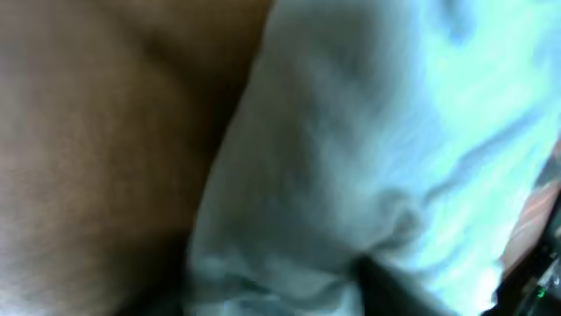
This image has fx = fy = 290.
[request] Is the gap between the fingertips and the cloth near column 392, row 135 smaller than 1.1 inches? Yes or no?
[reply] no
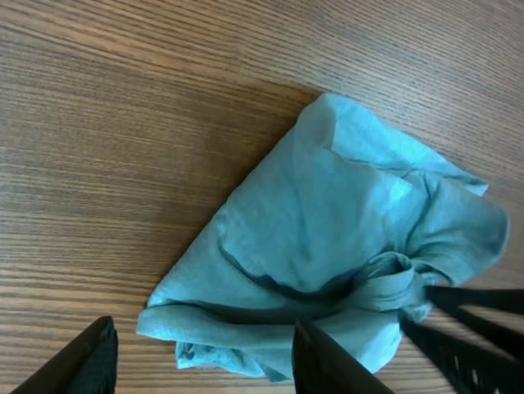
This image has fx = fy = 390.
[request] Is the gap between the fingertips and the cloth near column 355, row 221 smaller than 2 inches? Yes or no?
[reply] no
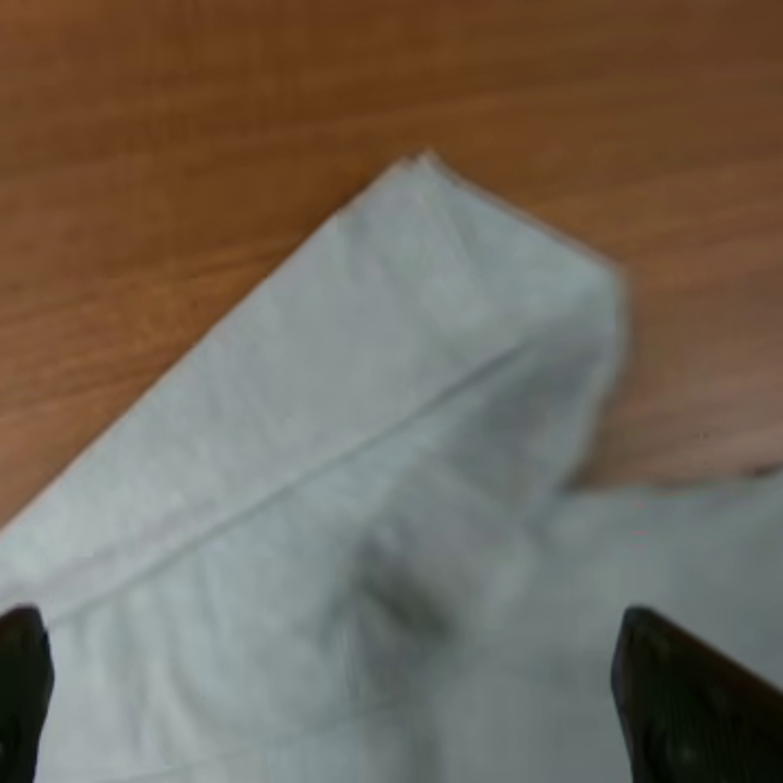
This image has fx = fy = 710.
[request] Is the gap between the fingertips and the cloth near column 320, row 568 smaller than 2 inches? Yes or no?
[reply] no
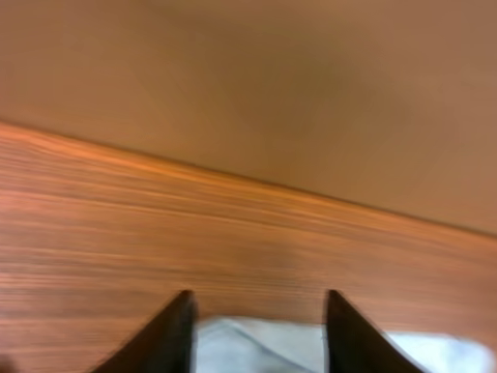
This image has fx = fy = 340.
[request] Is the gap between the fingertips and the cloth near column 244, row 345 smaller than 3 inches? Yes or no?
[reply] no
